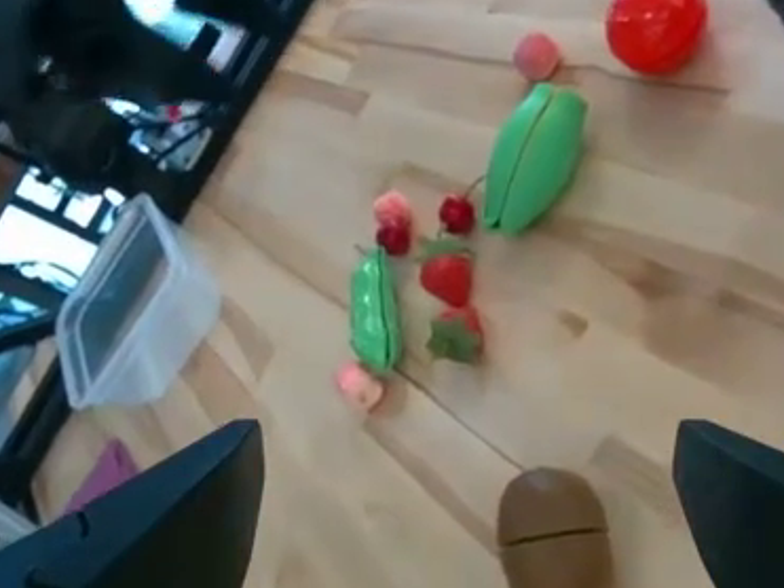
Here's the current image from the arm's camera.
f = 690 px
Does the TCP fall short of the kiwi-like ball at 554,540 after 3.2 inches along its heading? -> yes
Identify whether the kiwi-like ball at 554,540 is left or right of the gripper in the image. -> right
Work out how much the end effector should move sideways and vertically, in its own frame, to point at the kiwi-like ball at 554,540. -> right: 1.8 inches, down: 5.2 inches
